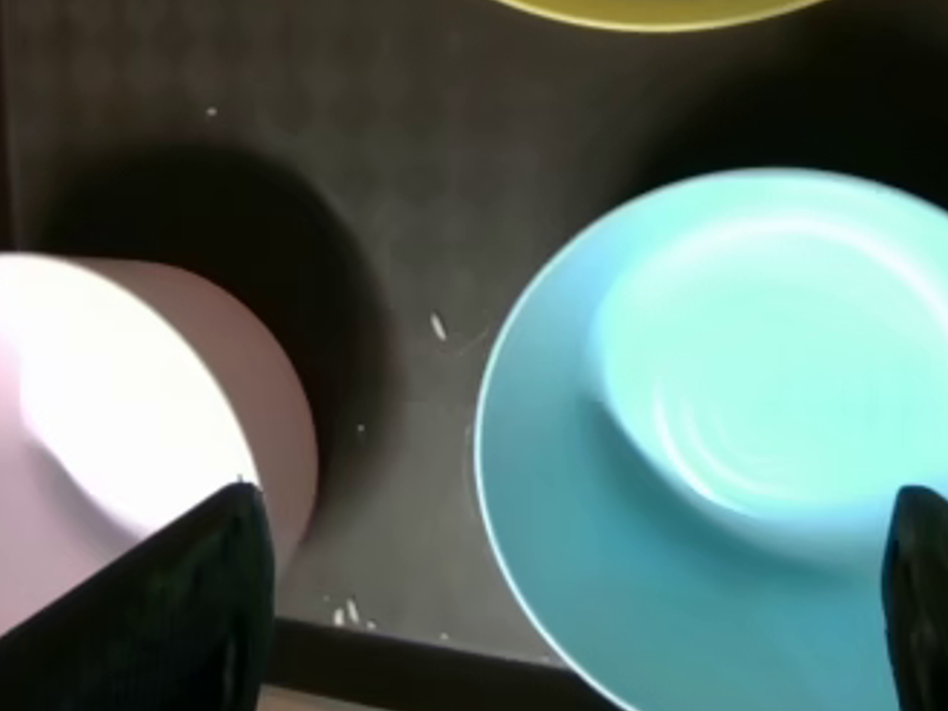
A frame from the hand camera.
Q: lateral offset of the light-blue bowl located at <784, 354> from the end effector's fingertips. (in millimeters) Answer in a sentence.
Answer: The side offset from the fingertips to the light-blue bowl located at <784, 354> works out to 50 millimetres to the right.
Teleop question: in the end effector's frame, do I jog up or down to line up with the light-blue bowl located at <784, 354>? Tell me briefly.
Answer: Move the gripper down.
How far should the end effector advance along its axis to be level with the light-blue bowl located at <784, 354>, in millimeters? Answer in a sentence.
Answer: Ignoring sideways offset, the light-blue bowl located at <784, 354> is ahead of the fingertips along the gripper's axis by 115 millimetres.
